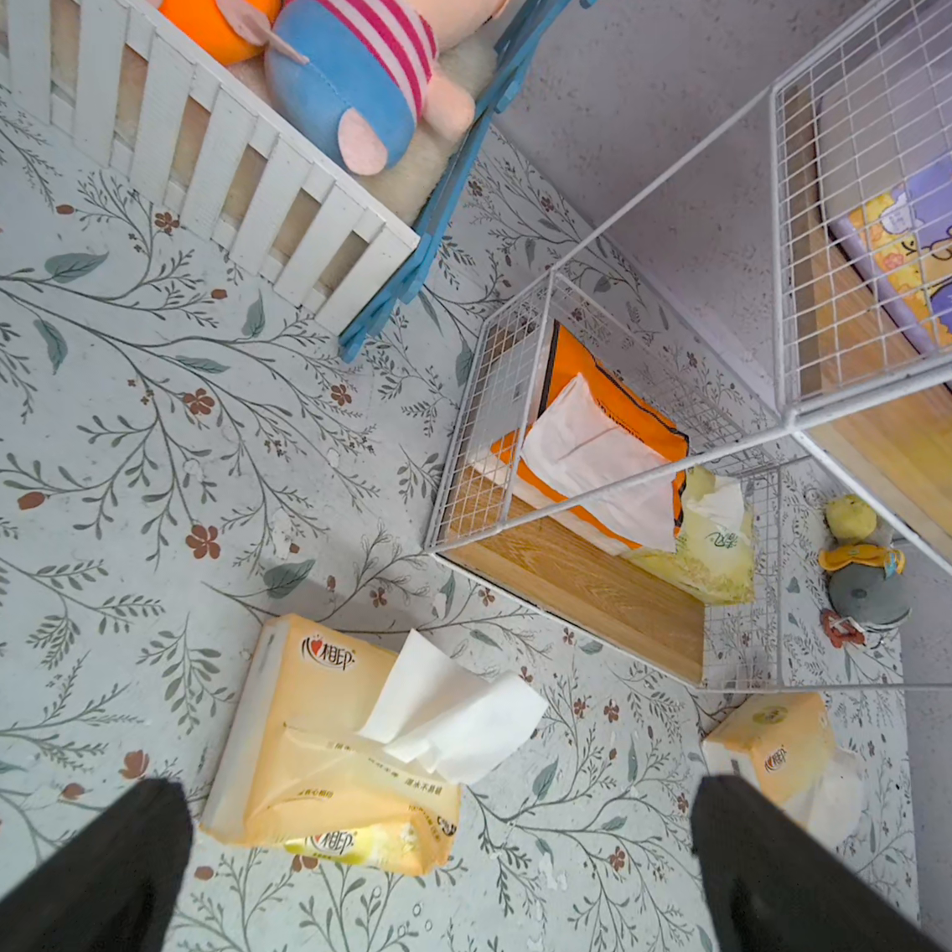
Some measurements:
- does the gripper's pointing line pass within 2 in of the white tissue located at <447, 721>
- No
- does the gripper's pointing line pass within 1 in of the orange pack located at <575, 361>
- No
- I want to know how far the orange pack located at <575, 361> is from the camera.
- About 14.8 in.
